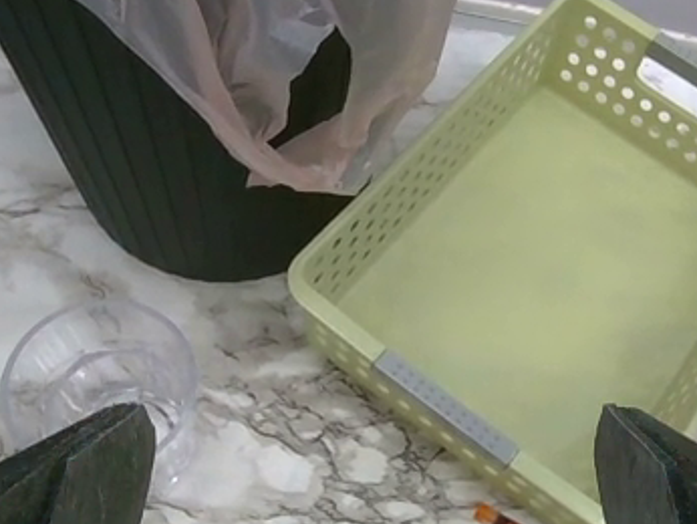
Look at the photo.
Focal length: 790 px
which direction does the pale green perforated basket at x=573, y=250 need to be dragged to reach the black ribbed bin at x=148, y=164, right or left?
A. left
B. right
A
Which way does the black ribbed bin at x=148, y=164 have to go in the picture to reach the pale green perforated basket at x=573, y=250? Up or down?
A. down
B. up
A
